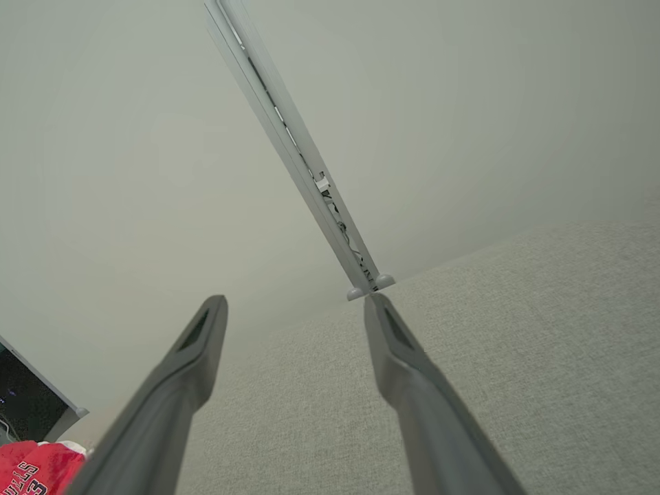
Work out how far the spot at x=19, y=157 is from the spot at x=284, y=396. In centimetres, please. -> 79.2 centimetres
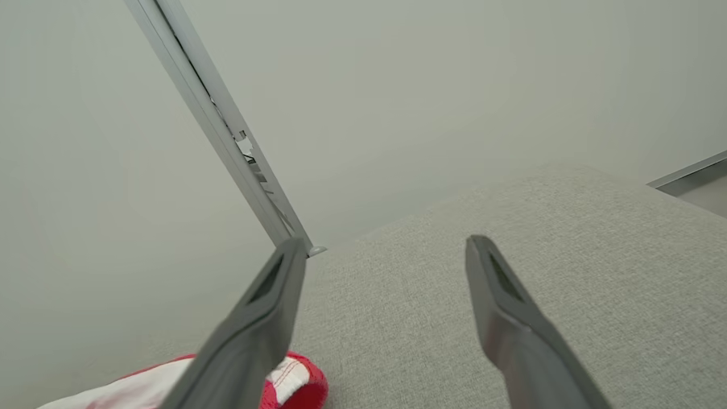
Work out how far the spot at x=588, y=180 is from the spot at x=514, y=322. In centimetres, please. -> 38.9 centimetres
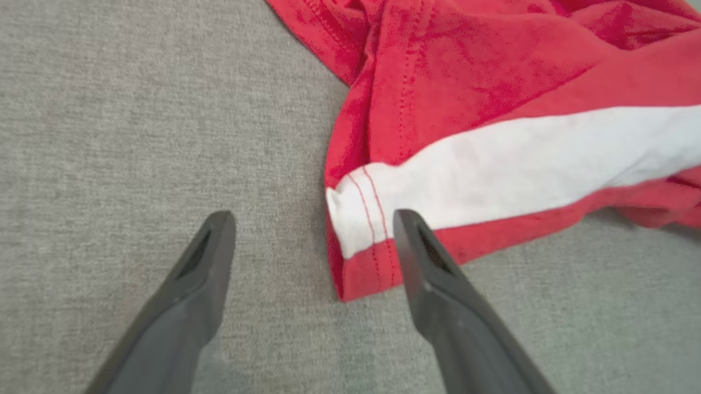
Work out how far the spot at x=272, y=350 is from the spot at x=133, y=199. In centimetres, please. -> 6.3 centimetres
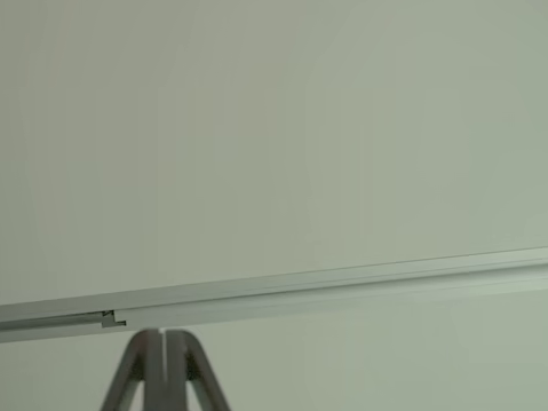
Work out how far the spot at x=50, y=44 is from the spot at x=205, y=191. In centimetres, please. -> 21.9 centimetres
